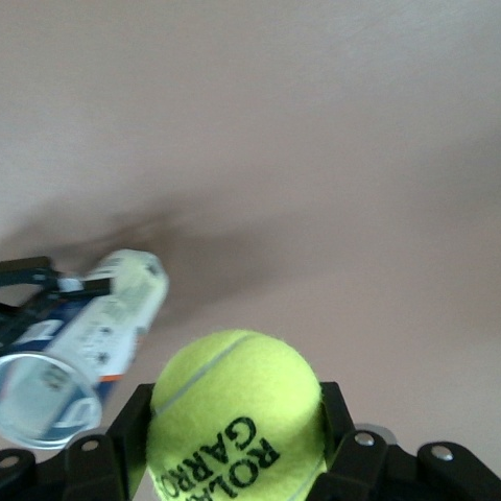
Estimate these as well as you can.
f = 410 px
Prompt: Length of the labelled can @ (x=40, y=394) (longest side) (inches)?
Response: ~7.9 inches

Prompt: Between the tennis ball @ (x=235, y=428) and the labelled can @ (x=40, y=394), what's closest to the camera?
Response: the tennis ball

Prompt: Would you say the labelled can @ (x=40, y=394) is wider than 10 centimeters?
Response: no

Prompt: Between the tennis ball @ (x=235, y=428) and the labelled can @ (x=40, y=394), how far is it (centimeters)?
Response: ~26.0 centimeters

